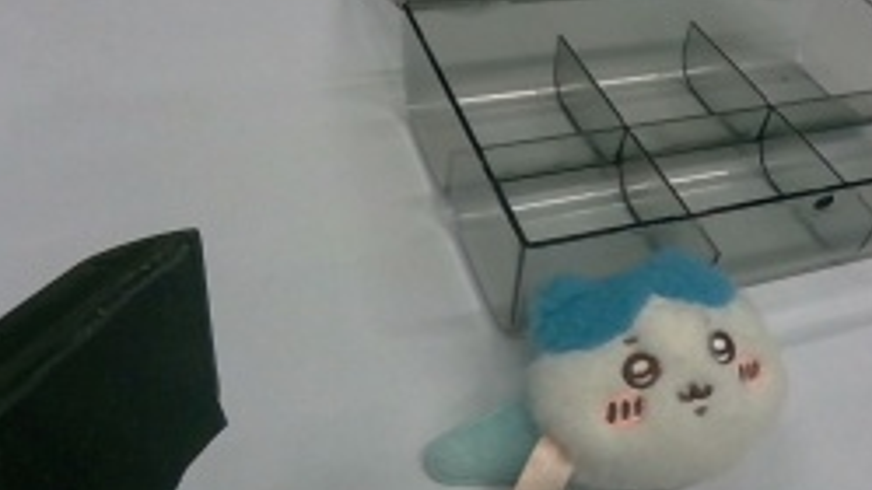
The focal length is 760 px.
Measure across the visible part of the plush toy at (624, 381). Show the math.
Physical span ≈ 7.7 cm
Opposite edges: (479, 420), (773, 342)
Span in pixels = sqrt((773 - 479)^2 + (420 - 342)^2) = 304 px
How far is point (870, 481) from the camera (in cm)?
20.0
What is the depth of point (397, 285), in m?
0.232
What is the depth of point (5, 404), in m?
0.056
